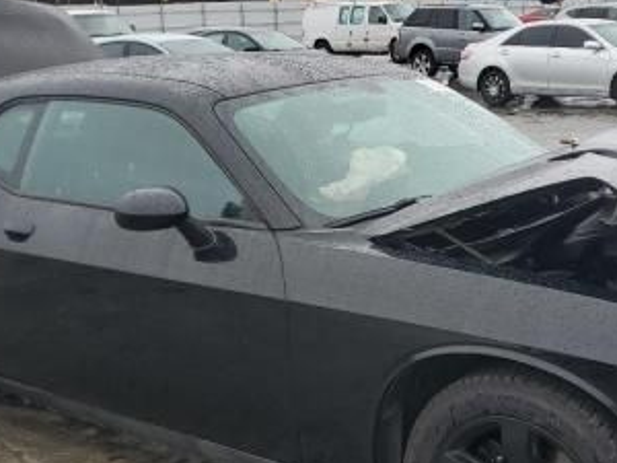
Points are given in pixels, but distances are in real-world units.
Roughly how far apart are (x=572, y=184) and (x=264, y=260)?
0.95 meters

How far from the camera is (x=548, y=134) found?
43.6ft

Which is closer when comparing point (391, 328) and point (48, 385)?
point (391, 328)

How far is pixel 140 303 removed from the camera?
339 cm

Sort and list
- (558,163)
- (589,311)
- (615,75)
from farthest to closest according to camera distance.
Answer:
(615,75) → (558,163) → (589,311)

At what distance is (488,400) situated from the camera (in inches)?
102

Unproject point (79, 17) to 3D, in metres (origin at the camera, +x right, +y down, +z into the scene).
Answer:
(-4.30, -4.02, 20.40)

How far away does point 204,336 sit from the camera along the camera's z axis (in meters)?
3.22

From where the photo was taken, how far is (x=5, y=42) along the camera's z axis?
17.1 feet

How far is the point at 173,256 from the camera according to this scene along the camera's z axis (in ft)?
10.8

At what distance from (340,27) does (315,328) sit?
25863 mm

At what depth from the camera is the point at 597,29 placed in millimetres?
16391

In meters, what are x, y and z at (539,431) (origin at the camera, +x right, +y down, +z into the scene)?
(0.58, 0.50, 2.51)

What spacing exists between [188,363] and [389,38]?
2467cm

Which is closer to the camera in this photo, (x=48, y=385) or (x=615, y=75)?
(x=48, y=385)

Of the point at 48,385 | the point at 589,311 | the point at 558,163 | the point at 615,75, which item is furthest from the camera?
the point at 615,75

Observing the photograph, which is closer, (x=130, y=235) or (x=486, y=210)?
(x=486, y=210)

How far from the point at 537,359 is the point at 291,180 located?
3.48 feet

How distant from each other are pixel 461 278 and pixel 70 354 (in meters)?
1.62

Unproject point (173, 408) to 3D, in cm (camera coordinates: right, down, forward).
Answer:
(-44, 58, 341)

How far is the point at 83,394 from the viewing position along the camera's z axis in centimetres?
373

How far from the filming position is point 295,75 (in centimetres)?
376

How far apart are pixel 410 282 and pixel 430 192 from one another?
66 cm
